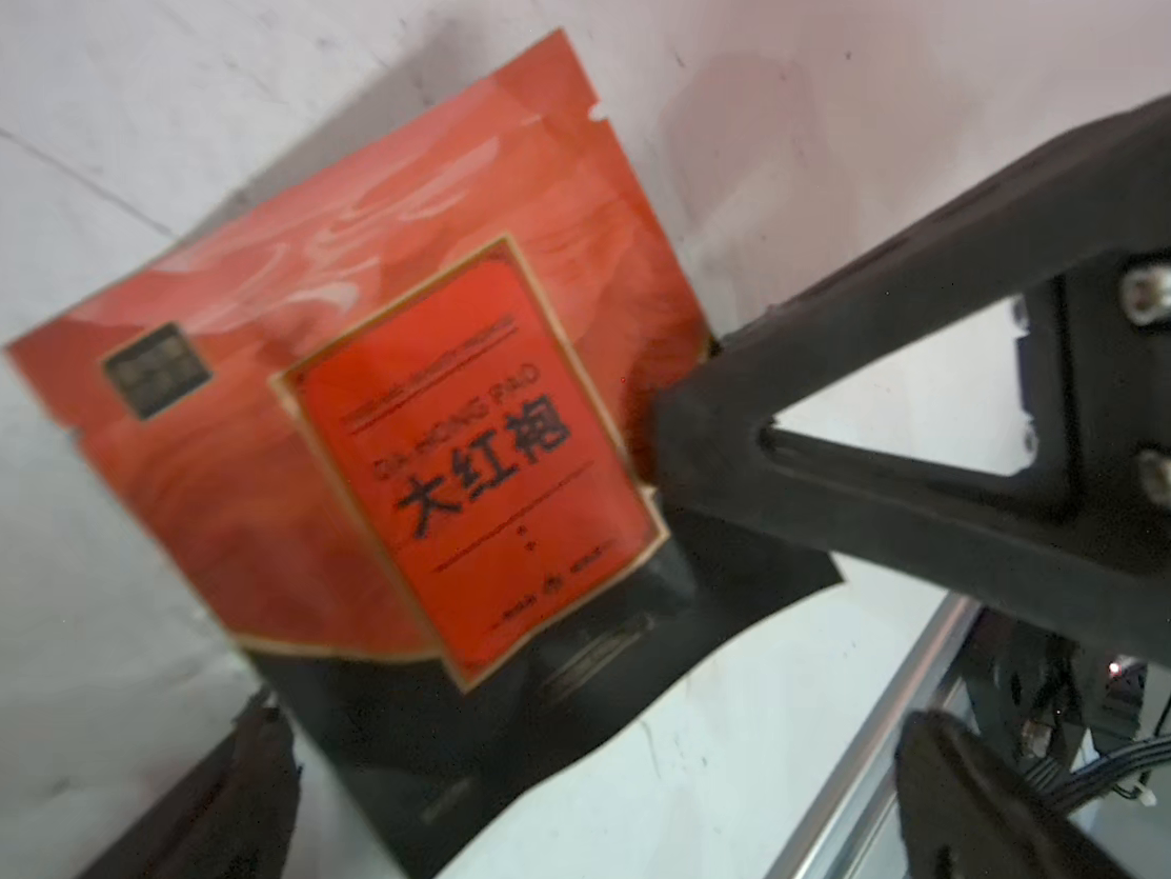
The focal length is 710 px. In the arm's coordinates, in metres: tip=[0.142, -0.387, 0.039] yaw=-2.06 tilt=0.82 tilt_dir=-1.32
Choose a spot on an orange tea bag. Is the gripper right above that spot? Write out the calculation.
Orange tea bag: pixel (458, 443)
Spot straight below the gripper: (523, 703)
Offset right in the picture ≈ -0.013 m
Offset up in the picture ≈ 0.039 m
Picture right, in the arm's axes = (cos(yaw), sin(yaw)) = (cos(-2.06), sin(-2.06)) = (-0.470, -0.883)
Picture up, in the arm's axes = (-sin(yaw), cos(yaw)) = (0.883, -0.470)
Move = offset right × picture right + offset up × picture up = -0.013 × (-0.470, -0.883) + 0.039 × (0.883, -0.470) = (0.041, -0.007) m
Goal = tip + move = (0.142, -0.387) + (0.041, -0.007) = (0.183, -0.394) m
Distance to move = √(0.041² + (-0.007)²) = 0.042 m
Lined up (within 0.02 m)? 0.042 ≥ 0.02, so no
